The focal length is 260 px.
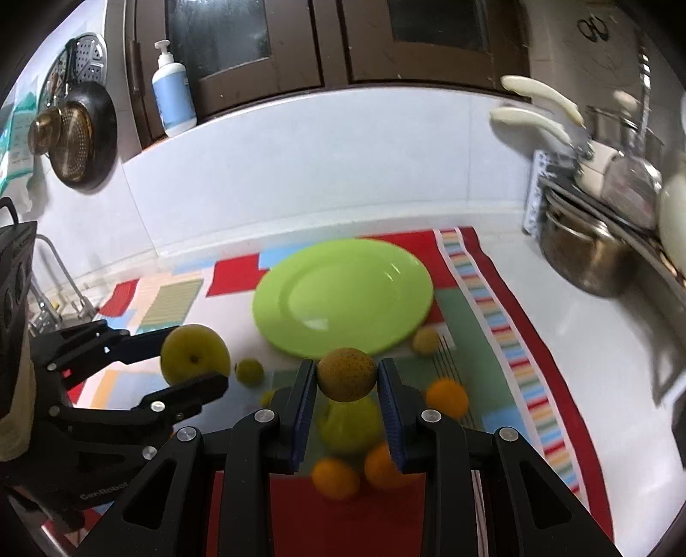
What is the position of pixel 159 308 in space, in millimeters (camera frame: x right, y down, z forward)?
(-316, 24, 363)

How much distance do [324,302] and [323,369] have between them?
0.212 m

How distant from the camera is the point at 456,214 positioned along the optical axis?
1.305 ft

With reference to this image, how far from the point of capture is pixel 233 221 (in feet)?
1.325

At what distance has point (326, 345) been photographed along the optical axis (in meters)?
0.258

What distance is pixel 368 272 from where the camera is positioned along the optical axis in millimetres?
353

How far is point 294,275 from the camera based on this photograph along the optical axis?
14.26 inches

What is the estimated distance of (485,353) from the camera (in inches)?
9.50

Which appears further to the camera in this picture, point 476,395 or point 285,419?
point 476,395

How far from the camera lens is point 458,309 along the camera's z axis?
0.292 m

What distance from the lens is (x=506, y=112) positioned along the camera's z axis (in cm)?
26.3

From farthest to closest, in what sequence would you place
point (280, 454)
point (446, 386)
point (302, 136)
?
point (302, 136) → point (446, 386) → point (280, 454)

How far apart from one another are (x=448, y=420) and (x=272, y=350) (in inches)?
9.30

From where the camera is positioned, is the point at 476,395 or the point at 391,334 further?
the point at 391,334

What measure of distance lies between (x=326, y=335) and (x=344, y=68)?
405 mm

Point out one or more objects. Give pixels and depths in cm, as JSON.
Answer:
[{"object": "green plate", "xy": [343, 295], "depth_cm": 32.8}, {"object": "small brown fruit", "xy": [346, 378], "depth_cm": 10.9}]

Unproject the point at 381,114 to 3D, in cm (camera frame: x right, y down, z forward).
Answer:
(4.9, -25.6, 30.9)

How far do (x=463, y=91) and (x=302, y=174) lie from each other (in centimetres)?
28.7
